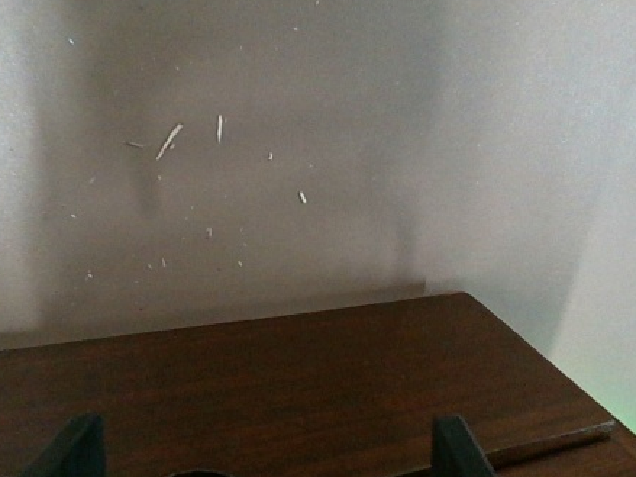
(1) Distance, the spot at pixel (619, 171) to the spot at pixel (90, 19)?
[a] 0.282 m [b] 0.417 m
Solution: a
(2) Where along the depth axis is the spot at pixel (567, 400), counting from the camera?
[a] 0.136 m [b] 0.220 m
Solution: b
(3) Between the spot at pixel (299, 419) and the spot at pixel (446, 12), which is nearer the lens?
[a] the spot at pixel (446, 12) [b] the spot at pixel (299, 419)
Solution: b
(4) Q: distance between the spot at pixel (183, 334) and the spot at pixel (83, 80)?
[a] 0.113 m [b] 0.063 m
Solution: a
(5) Find the distance between the spot at pixel (183, 334) and the camera.
[a] 0.245 m [b] 0.151 m
Solution: a
